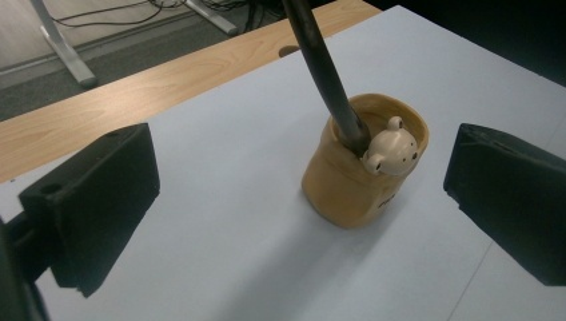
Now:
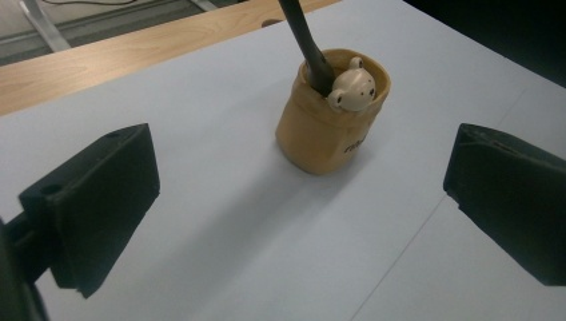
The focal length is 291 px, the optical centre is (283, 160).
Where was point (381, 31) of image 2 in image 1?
[404, 54]
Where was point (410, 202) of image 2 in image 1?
[451, 256]
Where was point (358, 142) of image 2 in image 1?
[392, 196]
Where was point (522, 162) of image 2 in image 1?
on the gripper
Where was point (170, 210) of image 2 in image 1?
[193, 277]
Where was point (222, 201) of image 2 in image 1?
[248, 264]
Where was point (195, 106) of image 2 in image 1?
[215, 152]
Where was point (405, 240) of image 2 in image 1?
[449, 303]
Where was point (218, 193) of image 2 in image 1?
[243, 254]
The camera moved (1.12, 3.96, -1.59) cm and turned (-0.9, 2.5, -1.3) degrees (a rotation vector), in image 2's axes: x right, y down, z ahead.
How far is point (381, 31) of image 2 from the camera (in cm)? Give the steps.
Match in image 1: (404, 54)
Lens distortion: small
With the camera's turn undone = (404, 54) rotated by (0.9, -2.5, 1.3) degrees = (392, 53)
Parallax in y = 53 − 31 = 22 px
Pixels from centre = 53 − 160 = -107 px
Depth = (focal length × move down − pixels from centre × move ahead) / parallax = (291 × 3.96 − (-107) × (-1.59)) / 22 = (1152.36 − 170.13) / 22 = 982.23 / 22 = 44.6 cm
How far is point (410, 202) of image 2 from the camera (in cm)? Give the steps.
Match in image 1: (451, 256)
Lens distortion: small
With the camera's turn undone = (451, 256) rotated by (0.9, -2.5, 1.3) degrees = (432, 252)
Parallax in y = 252 − 202 = 50 px
Pixels from centre = 252 − 160 = 92 px
Depth = (focal length × move down − pixels from centre × move ahead) / parallax = (291 × 3.96 − 92 × (-1.59)) / 50 = (1152.36 − (-146.28)) / 50 = 1298.64 / 50 = 26.0 cm
